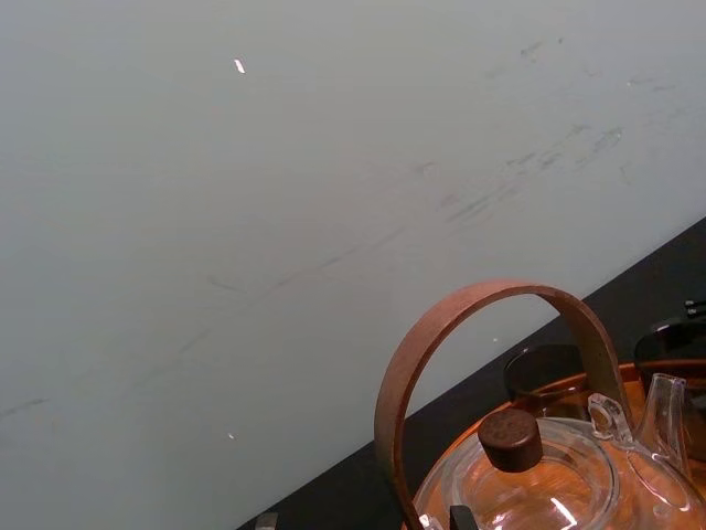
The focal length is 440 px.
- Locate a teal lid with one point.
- not in this picture
- Does this frame include the wall?
- yes
